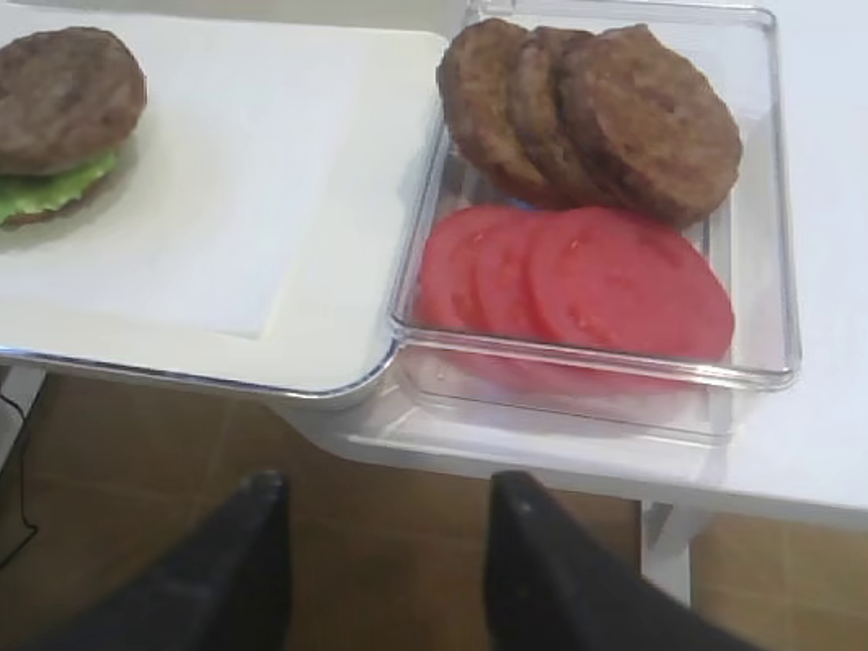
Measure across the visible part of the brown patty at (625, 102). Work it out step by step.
Real span ≈ 8.5 cm
Edges: (573, 50), (723, 200)
Span in pixels = √((723 - 573)² + (200 - 50)²) = 212 px
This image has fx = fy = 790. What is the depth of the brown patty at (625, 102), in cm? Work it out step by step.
Distance = focal length · real span / span in pixels = 790 · 8.5 / 212 = 31.7 cm
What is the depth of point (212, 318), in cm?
33.4
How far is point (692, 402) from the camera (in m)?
0.30
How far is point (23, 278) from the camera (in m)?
0.35
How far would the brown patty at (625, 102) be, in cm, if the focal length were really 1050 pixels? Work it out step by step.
Distance = focal length · real span / span in pixels = 1050 · 8.5 / 212 = 42.1 cm
